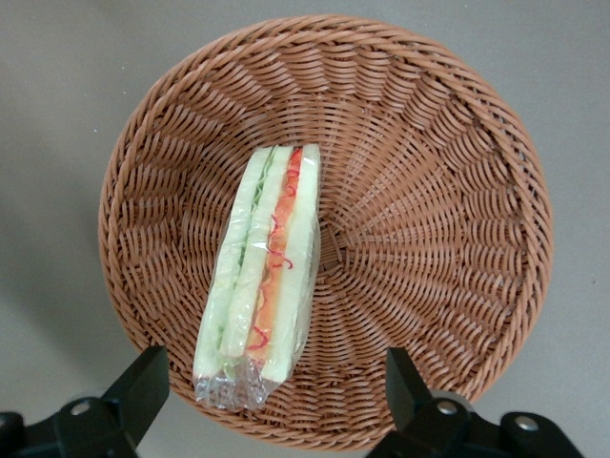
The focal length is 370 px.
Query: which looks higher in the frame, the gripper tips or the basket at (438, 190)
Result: The basket at (438, 190)
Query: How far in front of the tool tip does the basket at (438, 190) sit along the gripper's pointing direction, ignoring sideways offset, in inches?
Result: 4.3 inches
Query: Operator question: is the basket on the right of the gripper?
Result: Yes
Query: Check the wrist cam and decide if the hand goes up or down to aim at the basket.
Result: Up
